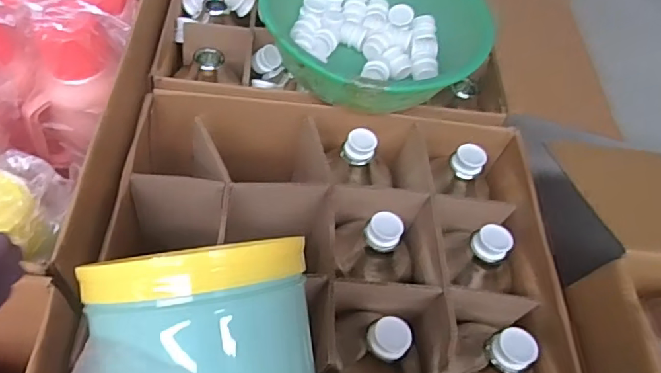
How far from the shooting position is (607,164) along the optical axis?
140.6cm

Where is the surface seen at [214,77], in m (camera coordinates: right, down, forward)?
(-0.203, -0.189, 0.896)

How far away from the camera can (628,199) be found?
139.8 cm

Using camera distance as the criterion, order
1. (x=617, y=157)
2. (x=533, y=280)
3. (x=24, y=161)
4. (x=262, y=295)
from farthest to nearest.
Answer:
(x=617, y=157), (x=533, y=280), (x=24, y=161), (x=262, y=295)

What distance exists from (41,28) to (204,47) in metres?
0.266

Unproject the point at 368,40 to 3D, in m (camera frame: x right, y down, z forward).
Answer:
(0.058, -0.248, 0.922)

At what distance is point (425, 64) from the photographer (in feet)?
3.014

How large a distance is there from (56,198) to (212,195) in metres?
0.236

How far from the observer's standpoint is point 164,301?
31.8 cm

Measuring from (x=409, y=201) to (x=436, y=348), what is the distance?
220 millimetres

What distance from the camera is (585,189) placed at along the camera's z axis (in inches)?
58.01

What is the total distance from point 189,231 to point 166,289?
510 mm

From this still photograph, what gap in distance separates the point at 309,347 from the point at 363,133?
1.598 feet

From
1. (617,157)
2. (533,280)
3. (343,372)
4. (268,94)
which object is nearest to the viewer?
(343,372)

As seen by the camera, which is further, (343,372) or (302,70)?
(302,70)

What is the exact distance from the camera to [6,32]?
79.5 cm

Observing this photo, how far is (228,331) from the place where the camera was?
0.330 meters

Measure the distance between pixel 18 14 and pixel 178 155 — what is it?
341 millimetres

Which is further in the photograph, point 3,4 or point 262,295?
point 3,4

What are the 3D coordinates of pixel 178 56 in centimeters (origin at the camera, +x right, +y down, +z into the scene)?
(-29.2, -24.8, 97.8)

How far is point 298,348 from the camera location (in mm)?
360

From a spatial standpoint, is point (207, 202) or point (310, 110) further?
point (310, 110)

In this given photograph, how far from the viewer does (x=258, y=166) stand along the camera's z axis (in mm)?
955
